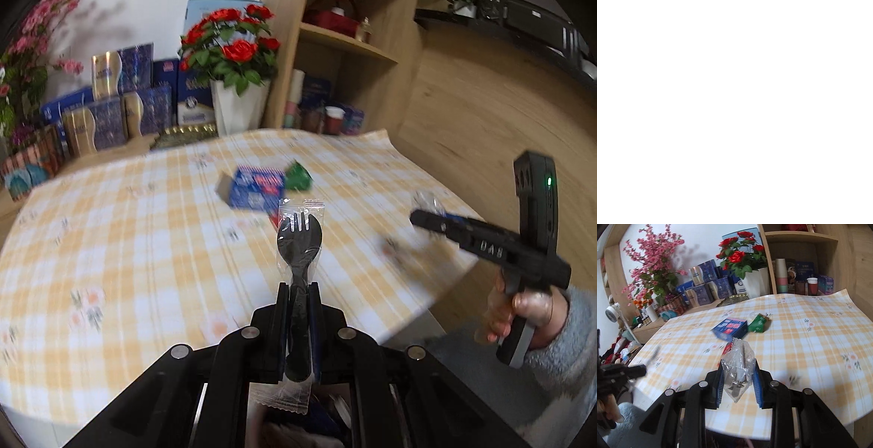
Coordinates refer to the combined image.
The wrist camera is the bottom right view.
How far does the yellow checked cloth near x=811, y=355 lie from the point of view of this shot? Round it. Spell it out.
=> Twenty-three centimetres
Tell me whether pixel x=793, y=377 is closer to the camera than the blue box near x=731, y=328.
=> Yes
What's the distance to the green packet near x=758, y=323 from the camera position? Round it. Spell it out.
=> Thirty-four centimetres
The green packet near x=758, y=323 from the yellow checked cloth near x=811, y=355, distance? Round it. Spell it out.
=> Eighteen centimetres
What distance is pixel x=747, y=266 from the camera at? Round it. Spell it out.
=> Forty-five centimetres
Does pixel x=740, y=277 lie farther from the camera than pixel x=754, y=398?
=> Yes
Based on this photo, what's the distance between the blue box near x=731, y=328 and pixel x=740, y=277? Round it. Spell it out.
=> Twenty-eight centimetres
Check whether the distance from the camera to pixel x=776, y=285 exceeds 86 centimetres.
=> No
